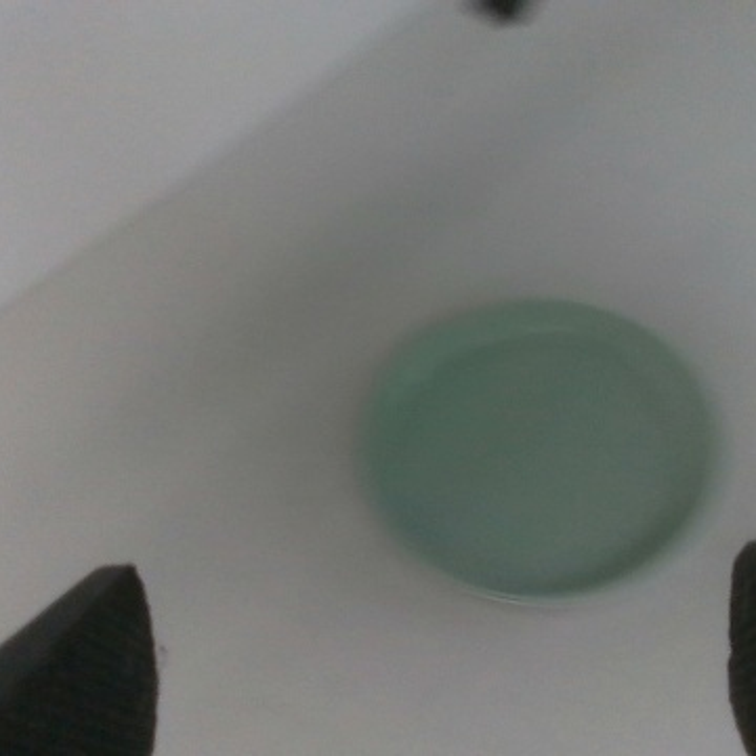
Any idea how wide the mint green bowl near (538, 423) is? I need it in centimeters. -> Probably around 18.9 cm.
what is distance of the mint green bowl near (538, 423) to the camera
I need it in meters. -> The mint green bowl near (538, 423) sits about 0.528 m away.
